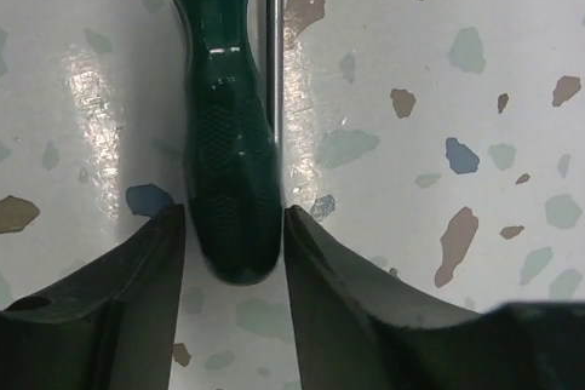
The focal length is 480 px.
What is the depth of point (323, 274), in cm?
8.9
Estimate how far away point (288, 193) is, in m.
0.157
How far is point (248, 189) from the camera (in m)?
0.127
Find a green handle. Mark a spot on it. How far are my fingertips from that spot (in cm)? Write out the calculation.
Where the fingertips would meet: at (231, 213), depth ~ 14.9 cm
Green handle: at (230, 158), depth ~ 12.4 cm
Ahead = object depth - fingertip depth = 12.4 - 14.9 = -2.5 cm
Right of the fingertips ~ 0.0 cm
Down from the fingertips ~ -1.7 cm
Distance = sqrt(ahead**2 + right**2 + down**2) = sqrt((-2.5)**2 + 0.0**2 + (-1.7)**2) = 3.0 cm
